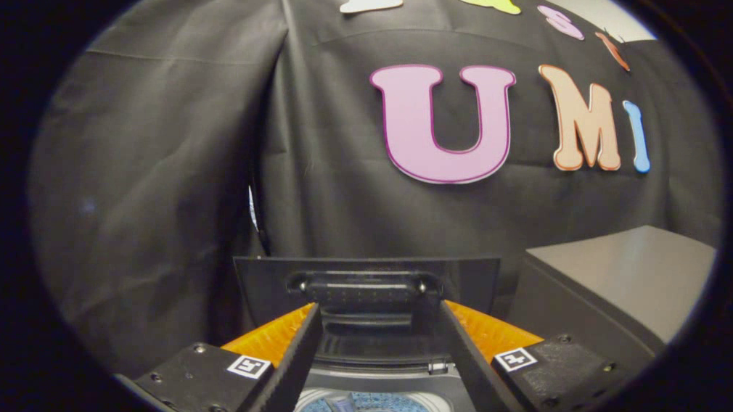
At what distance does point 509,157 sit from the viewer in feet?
1.343

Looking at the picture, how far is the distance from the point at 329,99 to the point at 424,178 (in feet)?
0.857

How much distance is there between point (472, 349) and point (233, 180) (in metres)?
0.454

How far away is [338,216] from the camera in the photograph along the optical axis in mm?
463

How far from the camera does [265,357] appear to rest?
0.247ft

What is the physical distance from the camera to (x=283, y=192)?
449 mm

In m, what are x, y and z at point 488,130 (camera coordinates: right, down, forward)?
(0.238, -0.174, 0.403)

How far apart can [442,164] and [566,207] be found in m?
0.336

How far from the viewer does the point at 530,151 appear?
0.402 metres

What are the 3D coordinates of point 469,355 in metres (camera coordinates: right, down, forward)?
(0.043, 0.074, 0.075)

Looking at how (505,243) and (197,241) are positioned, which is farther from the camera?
(505,243)

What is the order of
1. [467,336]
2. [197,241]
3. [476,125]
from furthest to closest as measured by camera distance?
[476,125], [197,241], [467,336]

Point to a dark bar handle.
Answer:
[364,286]

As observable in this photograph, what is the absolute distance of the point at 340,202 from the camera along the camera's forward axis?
45.9 cm

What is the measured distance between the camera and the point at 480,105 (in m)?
0.394

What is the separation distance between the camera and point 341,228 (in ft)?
1.529

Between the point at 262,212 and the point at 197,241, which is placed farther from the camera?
the point at 262,212

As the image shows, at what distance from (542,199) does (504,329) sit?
0.462 m

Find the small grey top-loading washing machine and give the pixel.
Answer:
(376, 381)
